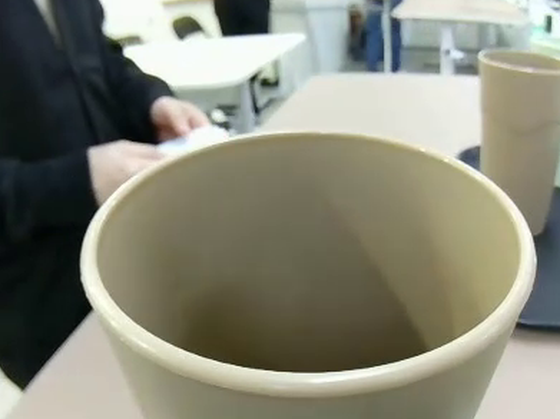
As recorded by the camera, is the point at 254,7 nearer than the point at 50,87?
No

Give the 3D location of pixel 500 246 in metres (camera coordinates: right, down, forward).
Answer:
(0.040, 0.006, 0.090)

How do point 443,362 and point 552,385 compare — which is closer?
point 443,362

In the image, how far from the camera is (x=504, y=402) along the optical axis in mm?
292

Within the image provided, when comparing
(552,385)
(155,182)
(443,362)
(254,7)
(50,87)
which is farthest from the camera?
(254,7)

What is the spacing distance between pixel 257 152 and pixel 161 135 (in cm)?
51.4

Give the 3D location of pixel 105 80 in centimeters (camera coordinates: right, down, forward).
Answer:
(-22.1, -16.7, 63.2)

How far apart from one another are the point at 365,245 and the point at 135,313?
5.6cm

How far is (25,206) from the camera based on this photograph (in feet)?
1.45

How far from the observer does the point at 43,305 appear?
53.9cm

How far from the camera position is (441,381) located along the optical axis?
0.06m

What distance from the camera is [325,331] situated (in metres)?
0.14

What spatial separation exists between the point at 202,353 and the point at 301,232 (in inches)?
1.54

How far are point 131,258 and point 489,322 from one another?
65 millimetres

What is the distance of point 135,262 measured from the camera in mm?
99

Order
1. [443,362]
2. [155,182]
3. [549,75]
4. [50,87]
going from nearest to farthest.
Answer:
1. [443,362]
2. [155,182]
3. [549,75]
4. [50,87]

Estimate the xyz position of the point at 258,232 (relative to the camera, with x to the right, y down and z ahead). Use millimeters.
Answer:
(-5, 5, 123)

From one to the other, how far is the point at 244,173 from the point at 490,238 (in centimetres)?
5.4

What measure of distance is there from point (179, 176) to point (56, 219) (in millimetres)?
406

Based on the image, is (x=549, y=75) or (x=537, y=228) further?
(x=537, y=228)

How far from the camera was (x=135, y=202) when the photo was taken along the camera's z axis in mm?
99

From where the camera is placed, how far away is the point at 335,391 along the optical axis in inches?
2.35

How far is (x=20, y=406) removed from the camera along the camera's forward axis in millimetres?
323
